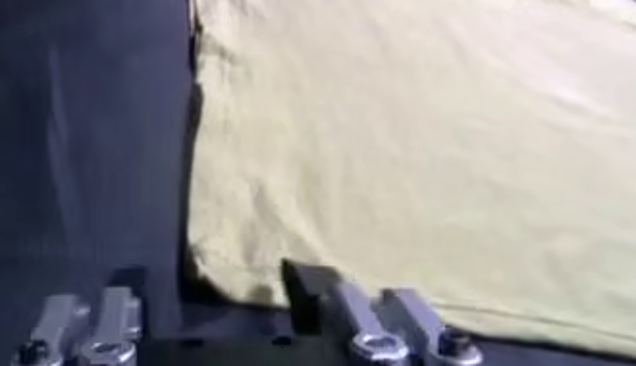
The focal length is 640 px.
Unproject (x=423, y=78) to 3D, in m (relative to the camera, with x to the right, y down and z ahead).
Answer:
(0.067, -0.070, 0.432)

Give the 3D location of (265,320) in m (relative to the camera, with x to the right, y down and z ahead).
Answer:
(-0.021, 0.052, 0.247)

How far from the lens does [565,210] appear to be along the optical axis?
1.251 feet

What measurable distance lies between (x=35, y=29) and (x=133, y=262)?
6.21 inches

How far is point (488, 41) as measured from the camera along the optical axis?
517 millimetres

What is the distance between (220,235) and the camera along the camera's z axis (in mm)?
264

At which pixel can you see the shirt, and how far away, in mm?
(488,101), 441 mm

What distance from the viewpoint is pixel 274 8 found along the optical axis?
0.428 m

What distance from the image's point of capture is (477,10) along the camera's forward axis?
55.6 centimetres

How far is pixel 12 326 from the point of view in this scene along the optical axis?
0.199 meters

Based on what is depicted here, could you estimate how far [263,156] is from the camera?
313 millimetres

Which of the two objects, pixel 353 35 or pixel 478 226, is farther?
pixel 353 35

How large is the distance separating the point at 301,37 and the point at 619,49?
1.100 ft

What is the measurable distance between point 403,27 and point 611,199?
178 millimetres

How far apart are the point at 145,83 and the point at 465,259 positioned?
178mm

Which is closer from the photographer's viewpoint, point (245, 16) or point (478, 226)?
point (478, 226)

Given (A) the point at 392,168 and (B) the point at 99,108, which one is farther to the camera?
(A) the point at 392,168

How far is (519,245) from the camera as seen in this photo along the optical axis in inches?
13.45
